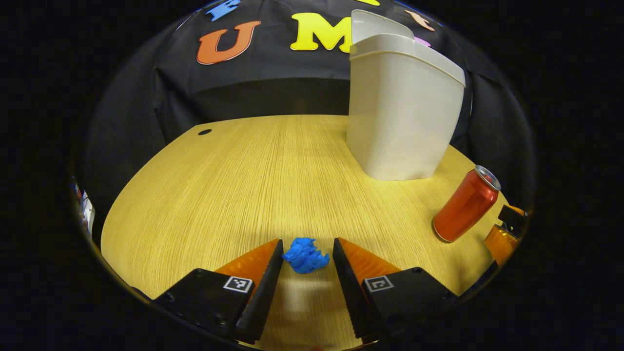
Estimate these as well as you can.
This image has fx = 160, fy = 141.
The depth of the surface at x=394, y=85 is 12.6 cm.
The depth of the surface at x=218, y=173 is 21.3 cm.
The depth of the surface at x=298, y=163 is 24.6 cm.
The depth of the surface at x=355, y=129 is 25.3 cm.
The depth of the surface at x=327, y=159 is 26.0 cm.
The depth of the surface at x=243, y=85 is 42.4 cm.
